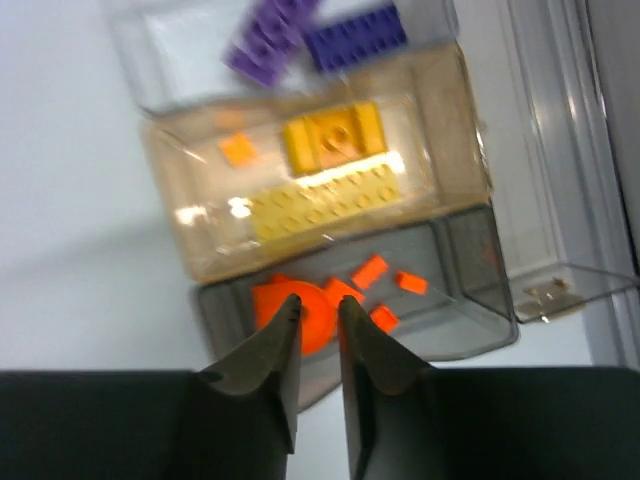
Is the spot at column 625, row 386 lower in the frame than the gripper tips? Yes.
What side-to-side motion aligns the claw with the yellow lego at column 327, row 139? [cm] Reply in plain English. The left/right gap between the gripper fingers and the yellow lego at column 327, row 139 measures 0.4 centimeters right.
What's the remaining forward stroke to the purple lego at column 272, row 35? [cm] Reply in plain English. Along the gripper's pointing direction, the purple lego at column 272, row 35 lies ahead of the fingertips by 15.1 centimeters.
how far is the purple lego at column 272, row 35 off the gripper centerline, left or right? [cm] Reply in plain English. To line the gripper up with the purple lego at column 272, row 35, it needs to move 2.6 centimeters left.
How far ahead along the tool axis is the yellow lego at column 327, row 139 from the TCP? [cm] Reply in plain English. The along-axis distance from the fingertips to the yellow lego at column 327, row 139 works out to 11.7 centimeters.
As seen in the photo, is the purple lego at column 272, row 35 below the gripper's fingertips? No.
